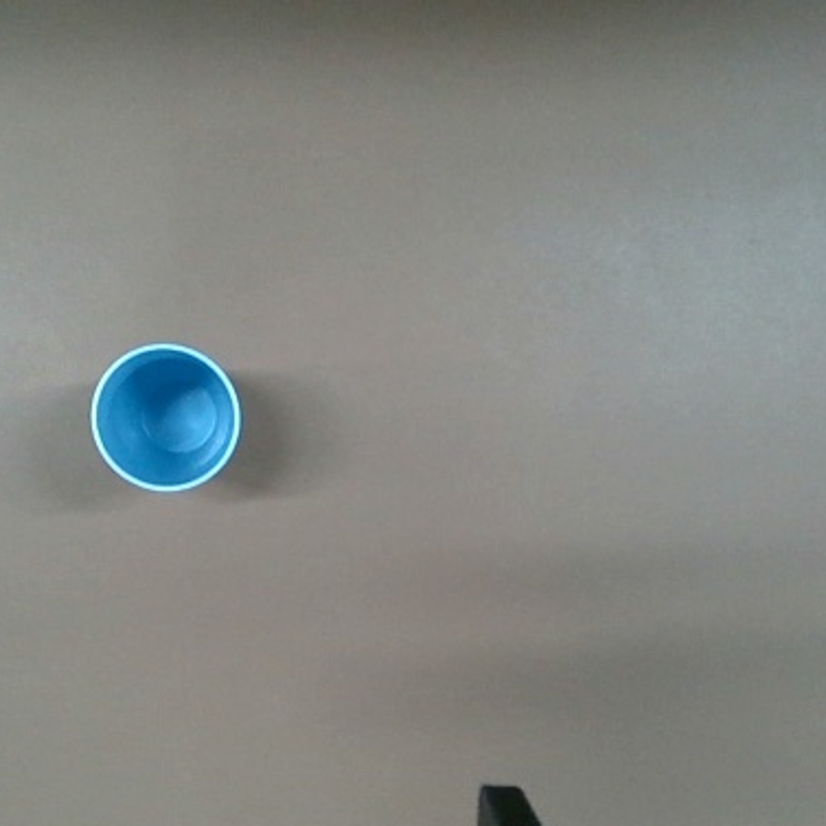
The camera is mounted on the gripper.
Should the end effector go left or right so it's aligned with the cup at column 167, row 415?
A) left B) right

A

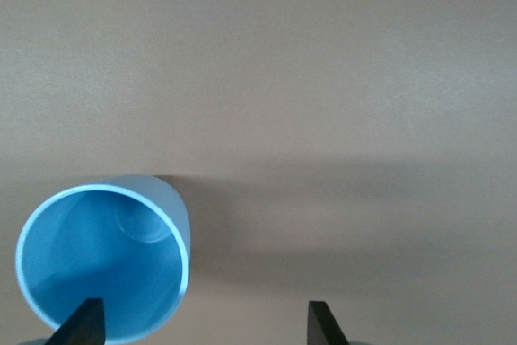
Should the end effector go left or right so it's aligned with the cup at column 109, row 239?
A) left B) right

A

